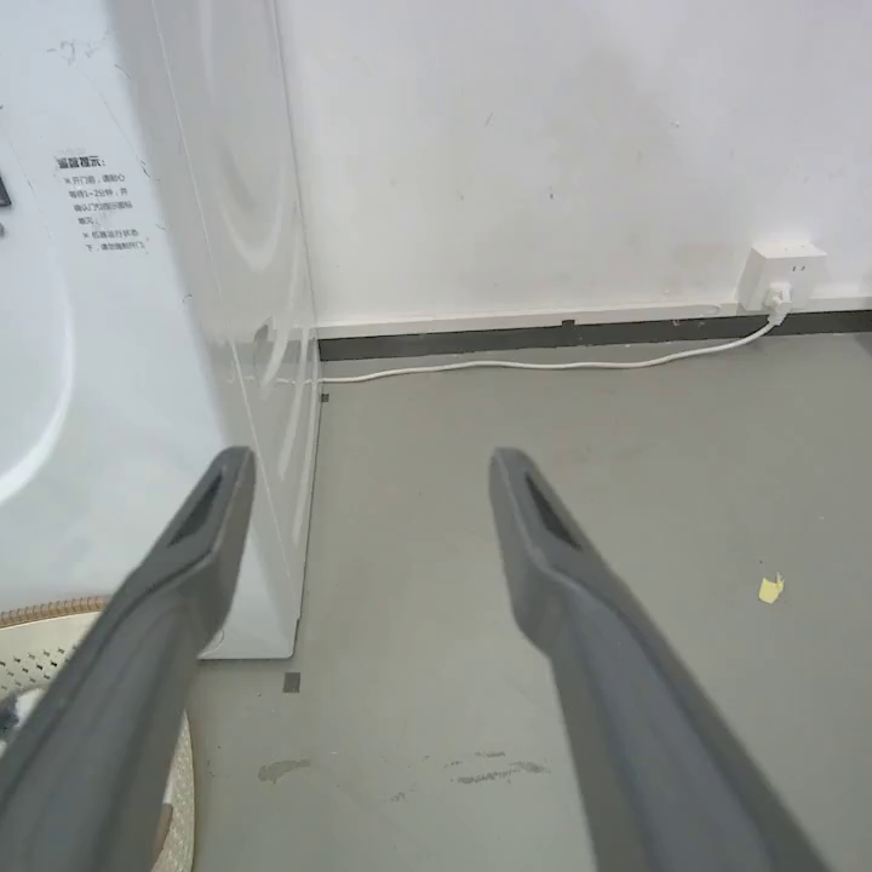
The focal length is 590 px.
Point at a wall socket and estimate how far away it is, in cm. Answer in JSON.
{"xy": [786, 262], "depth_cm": 82.8}
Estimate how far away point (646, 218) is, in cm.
82.2
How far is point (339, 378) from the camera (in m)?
0.95
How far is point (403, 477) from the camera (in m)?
0.78
